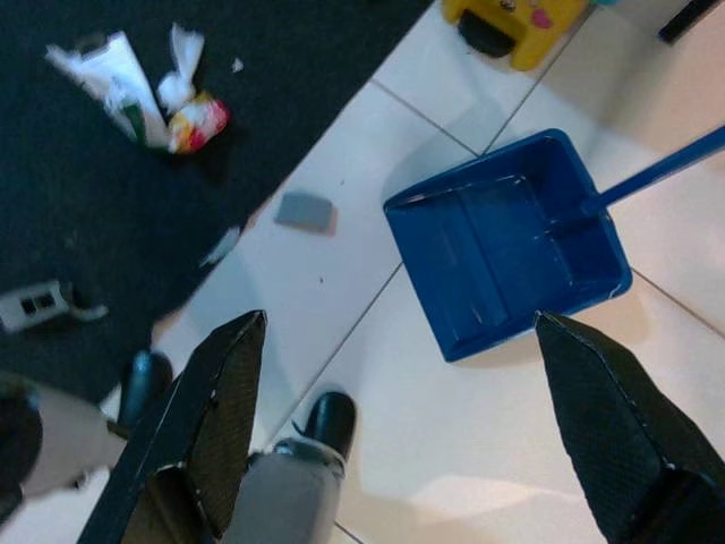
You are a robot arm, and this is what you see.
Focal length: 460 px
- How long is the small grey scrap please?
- 9.1 cm.
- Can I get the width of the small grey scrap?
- 6.0 cm.
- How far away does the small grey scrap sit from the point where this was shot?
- 73.0 cm.
